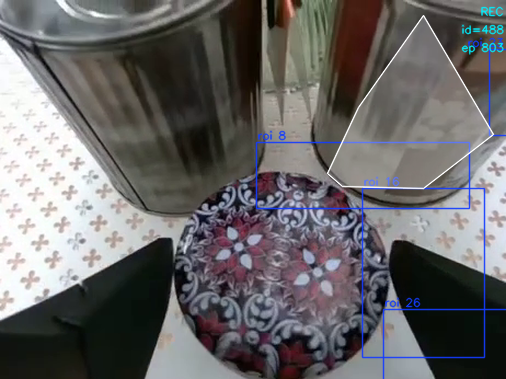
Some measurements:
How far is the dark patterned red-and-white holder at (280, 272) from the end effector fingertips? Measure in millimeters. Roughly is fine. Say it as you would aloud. Eighteen millimetres
